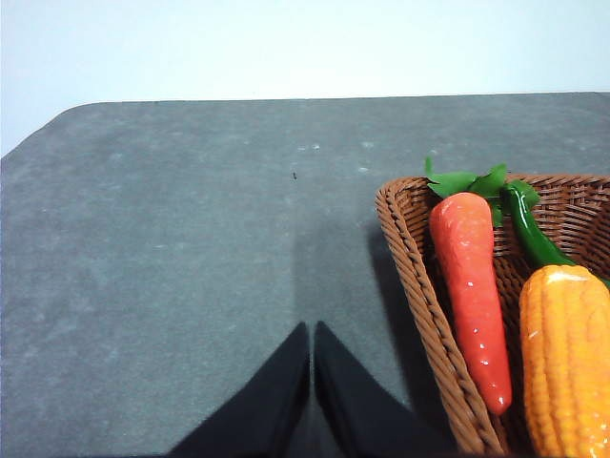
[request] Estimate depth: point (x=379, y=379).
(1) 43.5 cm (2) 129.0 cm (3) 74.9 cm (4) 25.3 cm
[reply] 4
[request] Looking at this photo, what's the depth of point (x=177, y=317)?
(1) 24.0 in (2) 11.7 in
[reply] 2
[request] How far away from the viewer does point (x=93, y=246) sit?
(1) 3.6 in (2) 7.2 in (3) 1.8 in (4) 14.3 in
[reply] 4
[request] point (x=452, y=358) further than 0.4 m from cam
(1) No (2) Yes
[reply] 1
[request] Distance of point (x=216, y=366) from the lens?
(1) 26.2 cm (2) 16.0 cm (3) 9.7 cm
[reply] 1
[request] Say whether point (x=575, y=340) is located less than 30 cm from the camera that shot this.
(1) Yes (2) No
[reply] 1
